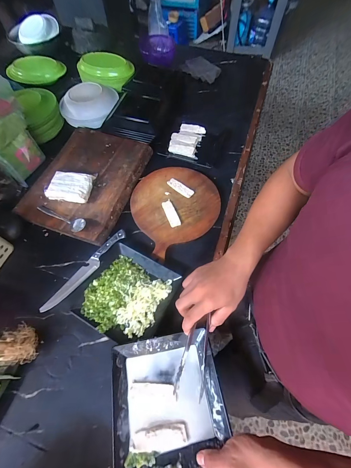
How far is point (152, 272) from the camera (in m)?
0.485
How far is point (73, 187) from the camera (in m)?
0.600
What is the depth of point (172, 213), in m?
0.597
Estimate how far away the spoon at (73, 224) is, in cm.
57.9
